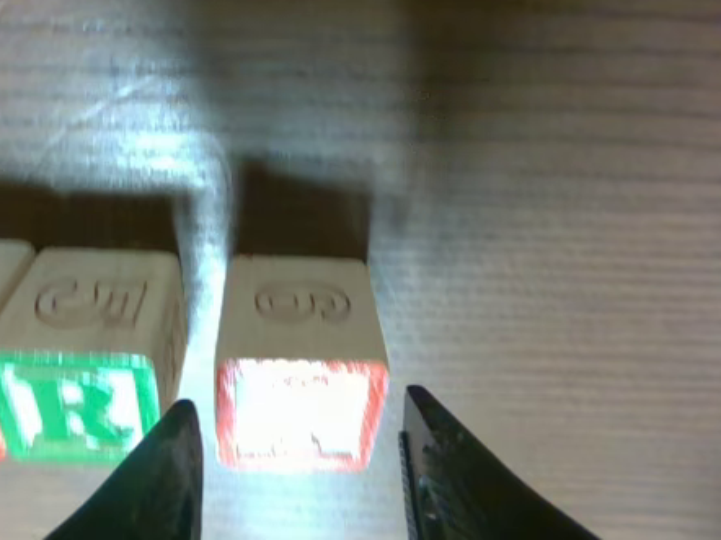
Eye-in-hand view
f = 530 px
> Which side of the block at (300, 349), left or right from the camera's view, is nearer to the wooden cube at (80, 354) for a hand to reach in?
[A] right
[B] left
B
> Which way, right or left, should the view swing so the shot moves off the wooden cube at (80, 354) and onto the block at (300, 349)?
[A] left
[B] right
B
